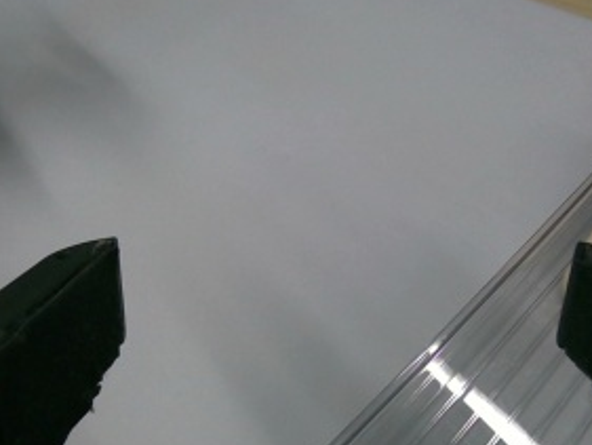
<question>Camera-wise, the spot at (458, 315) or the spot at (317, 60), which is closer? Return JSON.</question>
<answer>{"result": "spot at (458, 315)"}</answer>
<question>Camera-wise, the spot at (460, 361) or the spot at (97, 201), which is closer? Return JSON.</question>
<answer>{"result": "spot at (460, 361)"}</answer>
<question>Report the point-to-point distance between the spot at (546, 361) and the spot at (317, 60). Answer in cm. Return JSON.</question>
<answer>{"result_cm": 23.9}</answer>
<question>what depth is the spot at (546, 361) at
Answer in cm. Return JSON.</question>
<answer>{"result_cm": 18.8}</answer>
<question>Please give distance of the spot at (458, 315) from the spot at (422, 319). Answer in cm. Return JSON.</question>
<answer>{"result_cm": 1.6}</answer>
